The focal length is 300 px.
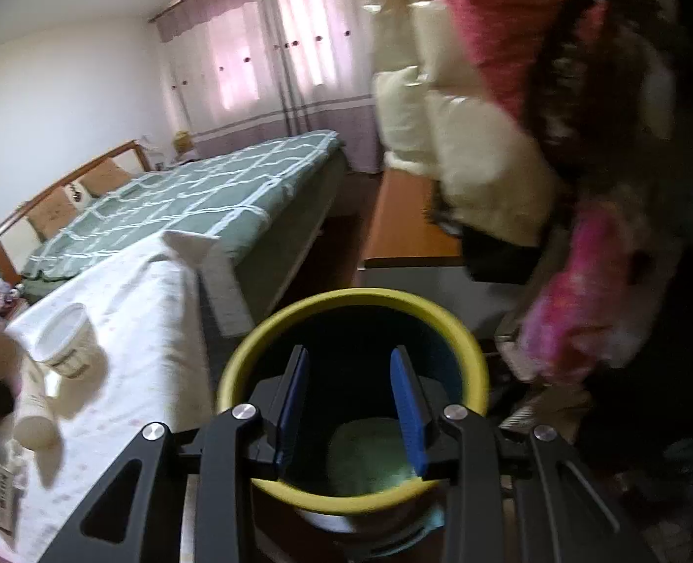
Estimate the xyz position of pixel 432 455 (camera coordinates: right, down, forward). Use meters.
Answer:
(0.021, 0.043, 0.064)

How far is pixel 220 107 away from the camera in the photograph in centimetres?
271.0

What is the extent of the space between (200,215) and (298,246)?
468mm

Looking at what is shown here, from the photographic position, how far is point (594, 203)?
13.3 centimetres

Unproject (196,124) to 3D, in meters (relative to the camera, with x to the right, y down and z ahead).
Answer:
(-1.733, -1.807, 2.843)

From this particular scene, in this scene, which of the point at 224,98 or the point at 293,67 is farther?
the point at 224,98

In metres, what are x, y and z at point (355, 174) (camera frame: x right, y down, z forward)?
(0.084, -1.058, 2.867)

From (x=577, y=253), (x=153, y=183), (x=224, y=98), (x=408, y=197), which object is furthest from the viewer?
(x=224, y=98)

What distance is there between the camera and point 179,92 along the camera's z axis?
103.11 inches

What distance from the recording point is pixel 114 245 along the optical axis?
108.8 centimetres

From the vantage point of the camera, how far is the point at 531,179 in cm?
18.3

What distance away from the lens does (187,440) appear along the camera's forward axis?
67 millimetres

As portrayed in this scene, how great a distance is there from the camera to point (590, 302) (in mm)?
141

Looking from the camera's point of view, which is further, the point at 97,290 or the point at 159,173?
the point at 159,173

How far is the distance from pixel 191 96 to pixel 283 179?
2.634 metres

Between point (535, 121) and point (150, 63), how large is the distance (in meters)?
4.094

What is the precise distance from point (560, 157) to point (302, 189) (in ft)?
4.390

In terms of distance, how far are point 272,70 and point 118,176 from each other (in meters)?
1.802

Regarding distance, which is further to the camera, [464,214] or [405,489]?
[464,214]

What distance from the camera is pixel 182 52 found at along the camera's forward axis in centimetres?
231.6

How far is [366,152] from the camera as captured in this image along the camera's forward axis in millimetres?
2698

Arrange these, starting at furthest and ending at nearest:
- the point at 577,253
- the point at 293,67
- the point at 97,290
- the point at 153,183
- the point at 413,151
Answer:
the point at 293,67 > the point at 153,183 > the point at 97,290 > the point at 413,151 > the point at 577,253

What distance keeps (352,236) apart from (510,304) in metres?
1.534
